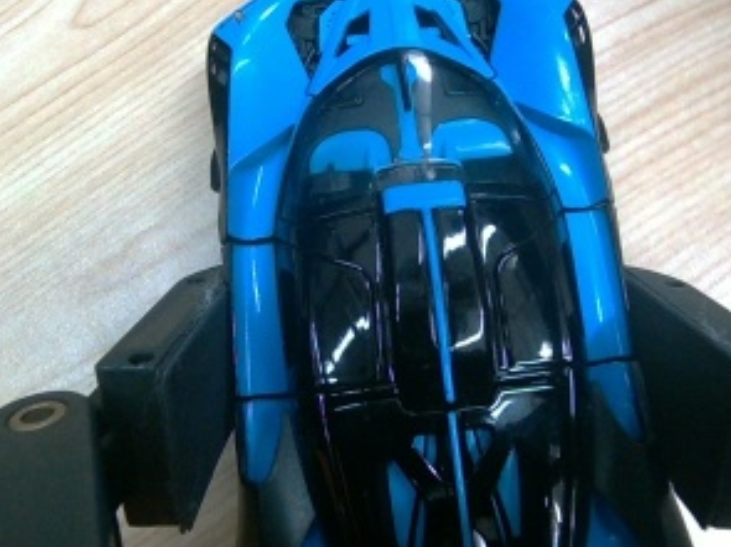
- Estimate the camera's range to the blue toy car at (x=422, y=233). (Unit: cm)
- The blue toy car at (x=422, y=233) is at a depth of 7.4 cm.
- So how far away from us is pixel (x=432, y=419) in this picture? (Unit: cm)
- Pixel (x=432, y=419) appears at a camera distance of 7.1 cm.
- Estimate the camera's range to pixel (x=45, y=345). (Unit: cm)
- Seen from the camera, pixel (x=45, y=345) lies at a depth of 10.7 cm.
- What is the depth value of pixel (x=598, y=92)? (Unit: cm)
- The camera is separated from pixel (x=598, y=92) by 11.4 cm.
